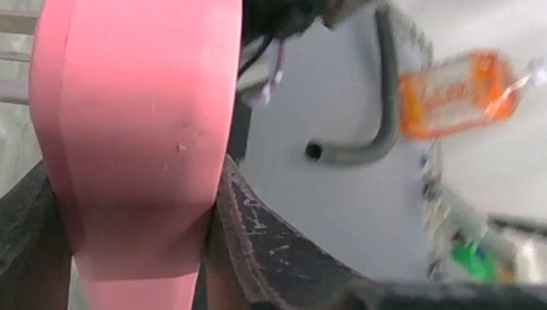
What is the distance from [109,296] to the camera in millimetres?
133

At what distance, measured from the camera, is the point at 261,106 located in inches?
25.88

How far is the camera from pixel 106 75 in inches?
3.04

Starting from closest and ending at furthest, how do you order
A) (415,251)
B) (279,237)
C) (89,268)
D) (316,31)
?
(279,237)
(89,268)
(316,31)
(415,251)

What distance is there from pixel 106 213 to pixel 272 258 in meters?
0.030

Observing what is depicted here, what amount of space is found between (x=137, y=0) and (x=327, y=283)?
4.4 centimetres

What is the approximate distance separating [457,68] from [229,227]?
83.3 cm

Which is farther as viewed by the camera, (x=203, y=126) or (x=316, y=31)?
(x=316, y=31)

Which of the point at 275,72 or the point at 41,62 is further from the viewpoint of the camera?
the point at 275,72

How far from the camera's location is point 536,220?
233.5 centimetres

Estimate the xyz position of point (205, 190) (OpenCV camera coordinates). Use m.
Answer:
(-0.011, 0.005, 0.094)

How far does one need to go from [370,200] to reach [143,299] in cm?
68.1

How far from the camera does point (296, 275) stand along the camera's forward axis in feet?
0.258

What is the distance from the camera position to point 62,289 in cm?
11.8

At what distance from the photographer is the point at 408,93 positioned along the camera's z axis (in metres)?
0.912

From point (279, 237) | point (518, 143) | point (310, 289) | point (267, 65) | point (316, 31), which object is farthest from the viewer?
point (518, 143)

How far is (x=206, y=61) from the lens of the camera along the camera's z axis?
8.0 cm

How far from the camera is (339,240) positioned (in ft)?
2.346

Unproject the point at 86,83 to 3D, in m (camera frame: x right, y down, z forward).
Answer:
(-0.024, -0.009, 0.077)

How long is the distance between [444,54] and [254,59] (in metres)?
0.877

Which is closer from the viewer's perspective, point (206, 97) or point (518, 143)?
point (206, 97)

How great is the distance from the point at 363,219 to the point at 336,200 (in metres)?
0.057

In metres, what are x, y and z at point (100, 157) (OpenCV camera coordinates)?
(-0.024, 0.000, 0.084)
